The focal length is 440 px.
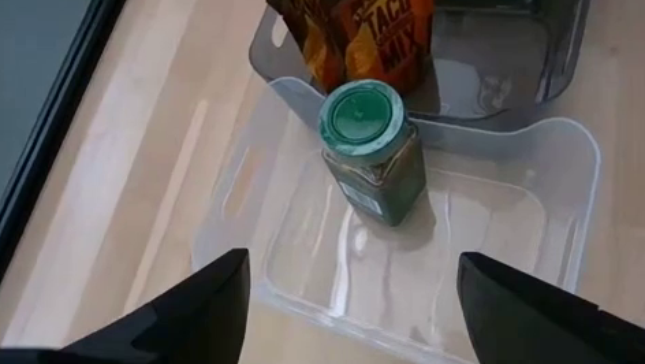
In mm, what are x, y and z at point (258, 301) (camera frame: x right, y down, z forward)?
(-47, 87, 319)

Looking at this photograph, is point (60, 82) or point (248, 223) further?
point (60, 82)

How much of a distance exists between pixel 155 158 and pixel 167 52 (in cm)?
12.1

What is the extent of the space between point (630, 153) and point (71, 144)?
474mm

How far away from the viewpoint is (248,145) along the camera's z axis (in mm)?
376

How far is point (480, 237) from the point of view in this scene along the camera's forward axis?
0.29 m

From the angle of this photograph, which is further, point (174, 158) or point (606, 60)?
point (174, 158)

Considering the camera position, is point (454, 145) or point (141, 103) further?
point (141, 103)

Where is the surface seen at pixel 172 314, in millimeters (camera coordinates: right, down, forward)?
(-24, 21, 69)

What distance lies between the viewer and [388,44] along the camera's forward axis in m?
0.30

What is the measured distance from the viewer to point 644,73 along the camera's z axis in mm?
308

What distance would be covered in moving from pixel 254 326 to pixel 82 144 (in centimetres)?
26.6

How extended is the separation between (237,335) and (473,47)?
323 millimetres

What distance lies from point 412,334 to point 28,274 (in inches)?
13.48

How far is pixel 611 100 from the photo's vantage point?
0.31 metres

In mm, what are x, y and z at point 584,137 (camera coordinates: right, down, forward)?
(127, -21, 220)

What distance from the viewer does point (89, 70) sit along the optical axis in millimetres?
465

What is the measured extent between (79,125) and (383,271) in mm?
344

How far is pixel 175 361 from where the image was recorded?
6.1 centimetres

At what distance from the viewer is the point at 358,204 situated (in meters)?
0.29

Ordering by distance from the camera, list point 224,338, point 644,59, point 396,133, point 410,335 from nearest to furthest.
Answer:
point 224,338 < point 396,133 < point 410,335 < point 644,59

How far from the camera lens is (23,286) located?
15.10 inches

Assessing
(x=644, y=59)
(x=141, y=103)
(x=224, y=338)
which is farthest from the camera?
(x=141, y=103)
